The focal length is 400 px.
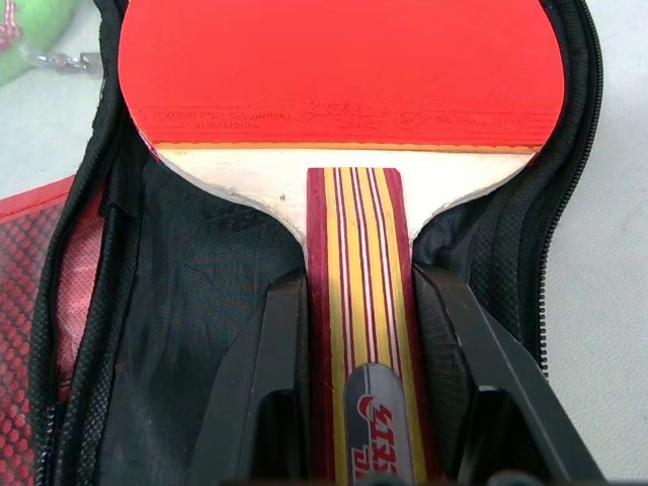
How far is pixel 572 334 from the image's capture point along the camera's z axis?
0.364ft

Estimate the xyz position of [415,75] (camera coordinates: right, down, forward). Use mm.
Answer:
(29, -51, 121)

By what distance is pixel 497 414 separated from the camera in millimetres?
61

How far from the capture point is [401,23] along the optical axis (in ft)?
0.421

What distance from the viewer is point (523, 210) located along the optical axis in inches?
4.45

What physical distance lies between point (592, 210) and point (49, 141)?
211mm

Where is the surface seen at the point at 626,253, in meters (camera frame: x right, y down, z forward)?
(0.092, 0.003, 0.119)

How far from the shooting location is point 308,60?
121mm

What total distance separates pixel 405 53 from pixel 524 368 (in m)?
0.100

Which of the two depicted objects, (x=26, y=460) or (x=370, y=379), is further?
(x=26, y=460)

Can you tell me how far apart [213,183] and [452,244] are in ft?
0.220

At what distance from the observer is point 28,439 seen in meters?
0.110

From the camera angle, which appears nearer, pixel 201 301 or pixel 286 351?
pixel 286 351

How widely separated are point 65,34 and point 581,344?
253 mm

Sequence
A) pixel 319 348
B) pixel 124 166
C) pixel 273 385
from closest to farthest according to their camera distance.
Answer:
pixel 273 385
pixel 319 348
pixel 124 166

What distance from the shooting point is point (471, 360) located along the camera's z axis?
0.206 ft

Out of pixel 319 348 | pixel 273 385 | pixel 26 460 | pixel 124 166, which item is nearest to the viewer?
pixel 273 385

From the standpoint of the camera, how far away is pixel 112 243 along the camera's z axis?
0.126 metres

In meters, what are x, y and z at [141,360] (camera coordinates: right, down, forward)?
(-0.051, 0.033, 0.113)

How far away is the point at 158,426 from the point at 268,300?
5.8 cm

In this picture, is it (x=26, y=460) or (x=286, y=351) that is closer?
(x=286, y=351)

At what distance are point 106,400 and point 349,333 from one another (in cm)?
7.4

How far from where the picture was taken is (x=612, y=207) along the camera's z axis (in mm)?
125
